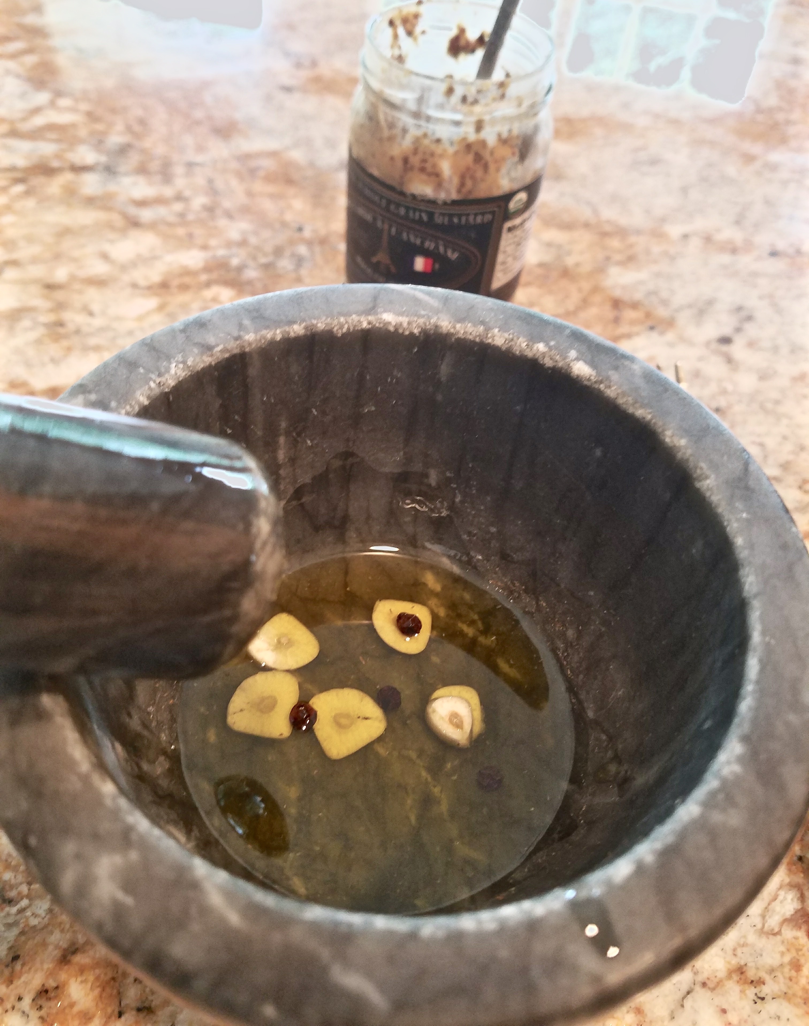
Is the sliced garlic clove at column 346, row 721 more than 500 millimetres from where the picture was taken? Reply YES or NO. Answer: NO
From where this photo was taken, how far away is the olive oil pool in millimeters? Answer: 325 millimetres
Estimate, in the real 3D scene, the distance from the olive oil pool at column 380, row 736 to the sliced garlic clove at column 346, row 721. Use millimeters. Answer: 9 millimetres
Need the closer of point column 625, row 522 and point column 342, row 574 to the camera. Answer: point column 625, row 522
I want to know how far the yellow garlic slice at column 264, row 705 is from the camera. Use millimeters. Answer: 324 millimetres
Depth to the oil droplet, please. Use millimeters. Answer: 307 millimetres
